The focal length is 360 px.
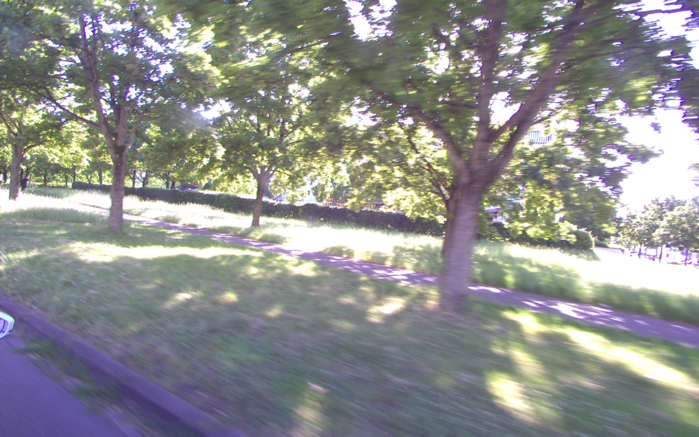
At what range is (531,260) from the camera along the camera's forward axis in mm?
18441

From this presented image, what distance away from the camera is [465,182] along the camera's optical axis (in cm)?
576

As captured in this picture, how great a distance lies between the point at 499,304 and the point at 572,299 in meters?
2.92

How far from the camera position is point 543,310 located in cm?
699

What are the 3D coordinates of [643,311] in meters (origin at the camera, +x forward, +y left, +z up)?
(7.67, -6.23, -1.71)

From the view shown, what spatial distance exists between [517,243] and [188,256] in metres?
29.5

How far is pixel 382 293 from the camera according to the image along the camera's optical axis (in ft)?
22.7

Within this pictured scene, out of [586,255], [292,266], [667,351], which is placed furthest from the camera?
[586,255]

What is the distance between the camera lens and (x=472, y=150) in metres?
5.71

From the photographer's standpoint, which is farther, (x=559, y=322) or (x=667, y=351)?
(x=559, y=322)

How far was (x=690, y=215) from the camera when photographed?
44325 millimetres

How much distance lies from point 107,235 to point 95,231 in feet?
2.03

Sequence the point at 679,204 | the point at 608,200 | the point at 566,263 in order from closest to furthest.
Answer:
the point at 608,200 → the point at 566,263 → the point at 679,204

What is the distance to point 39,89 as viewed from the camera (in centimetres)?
1095

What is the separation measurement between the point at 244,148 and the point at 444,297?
43.9 ft

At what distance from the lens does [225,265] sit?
25.4ft

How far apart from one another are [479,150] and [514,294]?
4.39 meters

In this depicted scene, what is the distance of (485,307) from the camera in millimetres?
6554

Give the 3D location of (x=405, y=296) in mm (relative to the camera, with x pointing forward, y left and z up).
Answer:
(7094, -1069, -1296)

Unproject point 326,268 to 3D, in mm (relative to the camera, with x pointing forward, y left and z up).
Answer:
(9111, 630, -993)

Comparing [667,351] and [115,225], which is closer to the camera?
[667,351]

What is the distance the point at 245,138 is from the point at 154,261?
9593 mm

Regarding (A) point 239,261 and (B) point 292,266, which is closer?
(A) point 239,261
